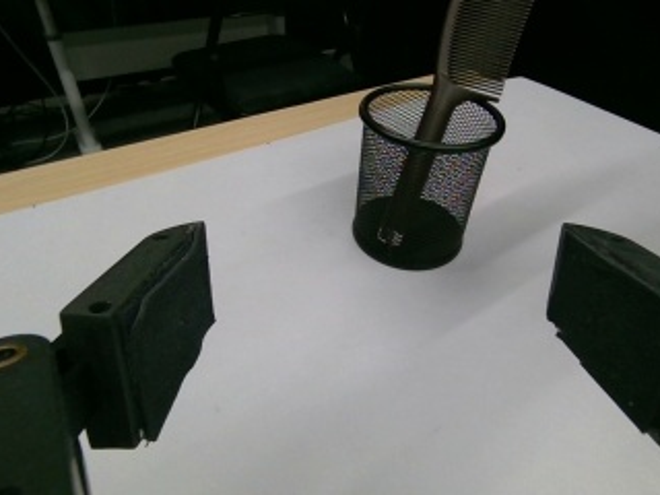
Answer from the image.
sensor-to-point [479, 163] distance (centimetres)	26.5
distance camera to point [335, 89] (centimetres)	107.9
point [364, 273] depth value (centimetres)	30.5
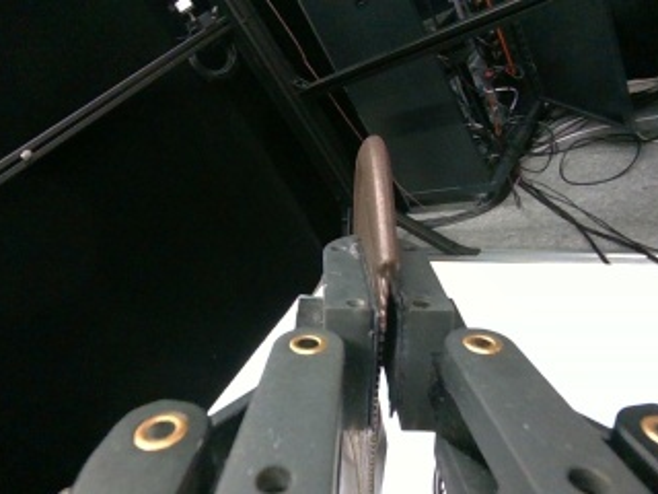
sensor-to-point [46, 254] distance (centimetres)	104.6
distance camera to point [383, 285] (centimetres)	8.9
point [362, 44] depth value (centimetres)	137.9
